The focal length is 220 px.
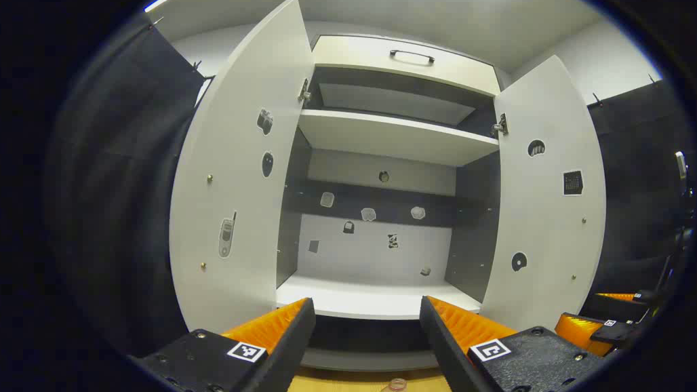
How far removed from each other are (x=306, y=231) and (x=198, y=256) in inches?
21.13

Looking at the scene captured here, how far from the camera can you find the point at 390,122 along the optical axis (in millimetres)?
447

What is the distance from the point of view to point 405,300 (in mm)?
490

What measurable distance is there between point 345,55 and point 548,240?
25.84 inches

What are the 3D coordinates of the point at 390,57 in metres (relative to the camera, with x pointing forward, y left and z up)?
(0.457, -0.102, 0.418)

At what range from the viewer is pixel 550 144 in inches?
10.05

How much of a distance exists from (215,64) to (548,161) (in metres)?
1.599

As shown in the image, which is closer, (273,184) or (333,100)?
(273,184)

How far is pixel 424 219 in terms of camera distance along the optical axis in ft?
2.273

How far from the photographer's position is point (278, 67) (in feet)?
0.898

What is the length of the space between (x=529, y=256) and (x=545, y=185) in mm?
154

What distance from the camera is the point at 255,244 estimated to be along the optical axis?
1.006ft

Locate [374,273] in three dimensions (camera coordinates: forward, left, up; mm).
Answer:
(682, -83, -296)

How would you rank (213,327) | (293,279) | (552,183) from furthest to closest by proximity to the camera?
(293,279)
(552,183)
(213,327)

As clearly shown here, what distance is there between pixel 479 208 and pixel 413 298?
337 mm

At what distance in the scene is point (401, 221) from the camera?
0.695 m

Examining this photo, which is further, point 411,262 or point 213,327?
point 411,262

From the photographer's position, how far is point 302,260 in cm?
69.1

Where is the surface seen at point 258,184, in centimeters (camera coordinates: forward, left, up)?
(30.4, 13.4, 1.9)

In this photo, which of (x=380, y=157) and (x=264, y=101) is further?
(x=380, y=157)

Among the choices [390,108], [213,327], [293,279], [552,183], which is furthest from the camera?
[390,108]

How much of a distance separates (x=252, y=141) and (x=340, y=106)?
0.540 metres

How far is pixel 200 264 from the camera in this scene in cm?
16.9
